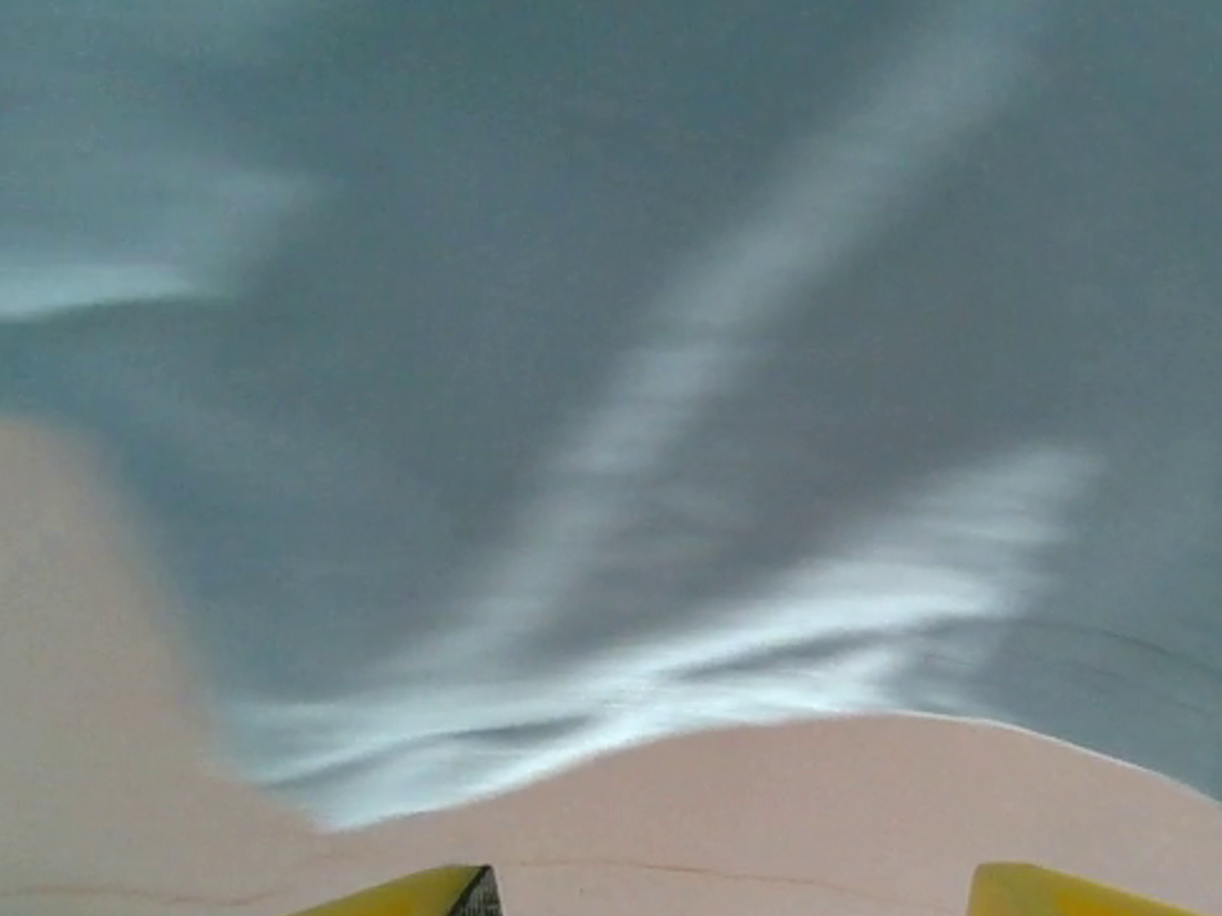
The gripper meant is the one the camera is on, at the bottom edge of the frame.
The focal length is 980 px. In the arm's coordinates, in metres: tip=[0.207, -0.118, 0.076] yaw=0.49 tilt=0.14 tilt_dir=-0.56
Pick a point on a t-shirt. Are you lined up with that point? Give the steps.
T-shirt: at (740, 401)
Spot straight below the gripper: (701, 582)
Error right in the picture: about 0.006 m
Error up in the picture: about 0.026 m
Picture right, in the arm's axes = (cos(yaw), sin(yaw)) = (cos(0.49), sin(0.49)) = (0.882, 0.471)
Picture up, in the arm's axes = (-sin(yaw), cos(yaw)) = (-0.471, 0.882)
Move = error right * picture right + error up * picture up = 0.006 * (0.882, 0.471) + 0.026 * (-0.471, 0.882) = (-0.007, 0.026) m
Goal = tip + move = (0.207, -0.118) + (-0.007, 0.026) = (0.200, -0.092) m
Distance to move = sqrt((-0.007)^2 + 0.026^2) = 0.027 m
Lined up (within 0.02 m)? 0.027 >= 0.02, so no
